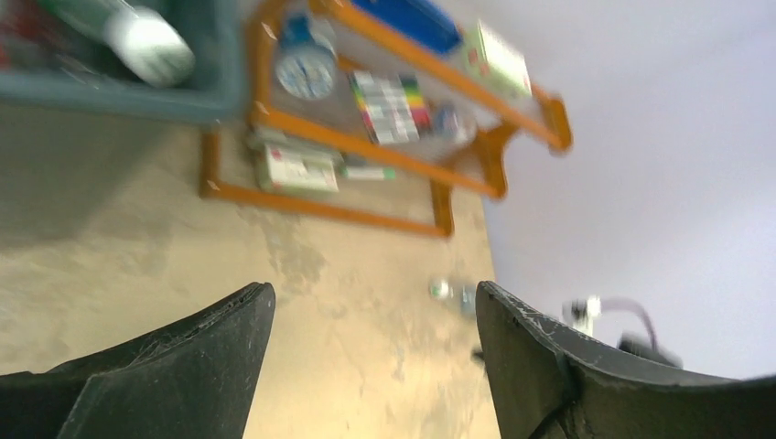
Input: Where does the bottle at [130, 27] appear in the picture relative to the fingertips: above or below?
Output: above
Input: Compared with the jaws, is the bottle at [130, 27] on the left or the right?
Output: left
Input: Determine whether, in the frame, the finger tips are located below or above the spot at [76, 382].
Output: above
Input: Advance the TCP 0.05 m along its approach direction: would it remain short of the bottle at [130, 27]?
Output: yes
